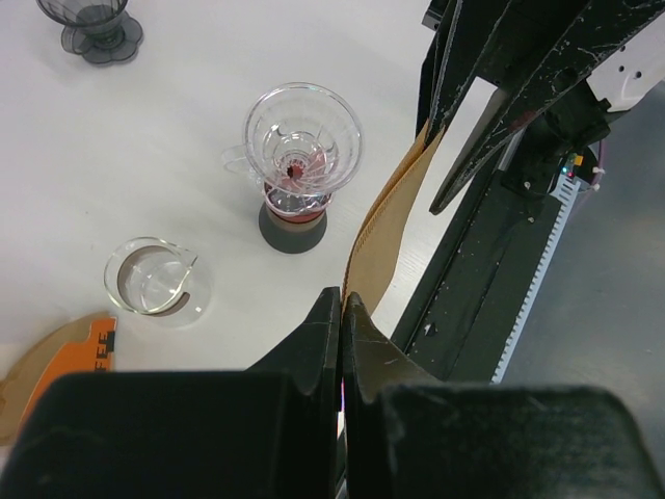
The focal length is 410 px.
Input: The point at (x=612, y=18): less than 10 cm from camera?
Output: no
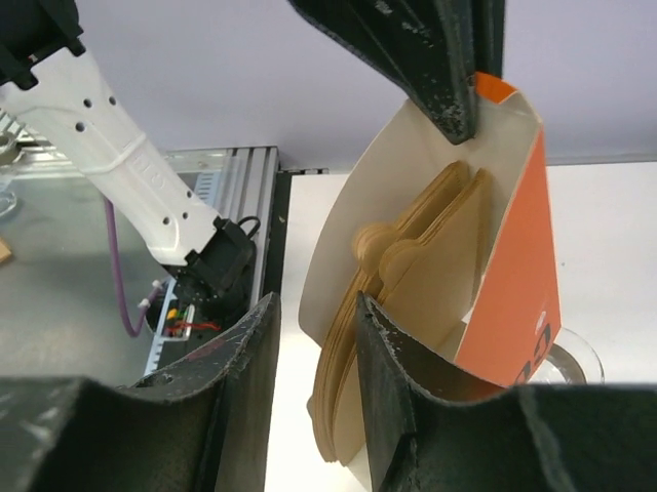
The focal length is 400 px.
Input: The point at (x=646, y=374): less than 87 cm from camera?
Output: yes
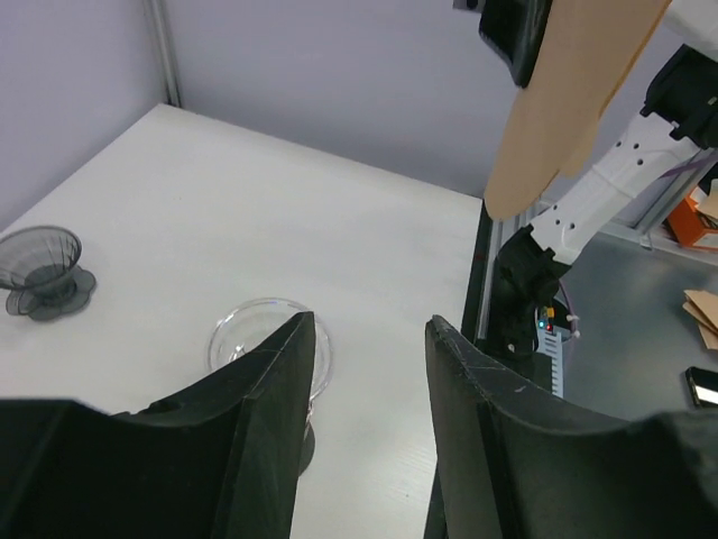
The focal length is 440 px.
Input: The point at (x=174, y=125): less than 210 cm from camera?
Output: yes
